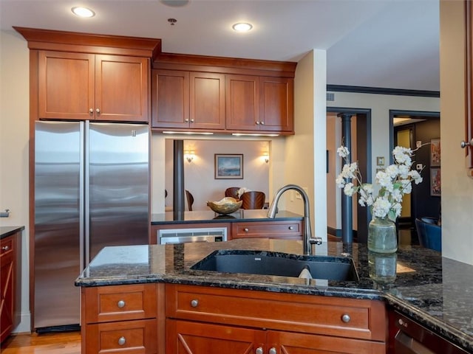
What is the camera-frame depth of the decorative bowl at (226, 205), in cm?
337.9
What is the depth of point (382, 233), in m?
1.622
